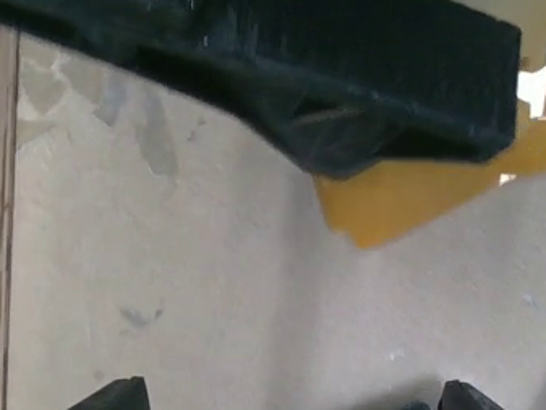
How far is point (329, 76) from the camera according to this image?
0.100 m

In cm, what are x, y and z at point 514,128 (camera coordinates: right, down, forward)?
(3.8, -1.2, 10.7)

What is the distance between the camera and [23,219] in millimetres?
267

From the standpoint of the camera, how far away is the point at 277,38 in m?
0.099

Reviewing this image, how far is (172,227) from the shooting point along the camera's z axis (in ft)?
0.800

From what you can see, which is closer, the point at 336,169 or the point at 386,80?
the point at 386,80

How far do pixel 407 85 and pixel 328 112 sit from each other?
0.130ft

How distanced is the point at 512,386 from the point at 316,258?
74mm

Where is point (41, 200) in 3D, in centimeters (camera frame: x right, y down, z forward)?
(-8.4, -0.1, 26.3)

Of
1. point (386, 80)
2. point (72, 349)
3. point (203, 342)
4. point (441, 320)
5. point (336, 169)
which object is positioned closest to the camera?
point (386, 80)

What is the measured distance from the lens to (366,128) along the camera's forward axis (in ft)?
0.467

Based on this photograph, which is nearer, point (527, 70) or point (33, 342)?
point (527, 70)

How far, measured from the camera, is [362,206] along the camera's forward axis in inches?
8.21

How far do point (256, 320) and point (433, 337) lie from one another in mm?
60

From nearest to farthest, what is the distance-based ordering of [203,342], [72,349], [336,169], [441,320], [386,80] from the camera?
[386,80] → [336,169] → [441,320] → [203,342] → [72,349]

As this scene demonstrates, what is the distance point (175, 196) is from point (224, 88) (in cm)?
10.9

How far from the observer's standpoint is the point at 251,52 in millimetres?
97

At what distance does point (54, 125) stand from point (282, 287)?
10.2 centimetres

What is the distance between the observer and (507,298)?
20.5 cm

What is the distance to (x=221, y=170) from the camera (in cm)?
23.6

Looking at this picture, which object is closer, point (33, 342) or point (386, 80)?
point (386, 80)

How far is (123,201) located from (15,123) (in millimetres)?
51

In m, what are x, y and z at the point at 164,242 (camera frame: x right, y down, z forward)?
(-0.037, 0.013, 0.246)
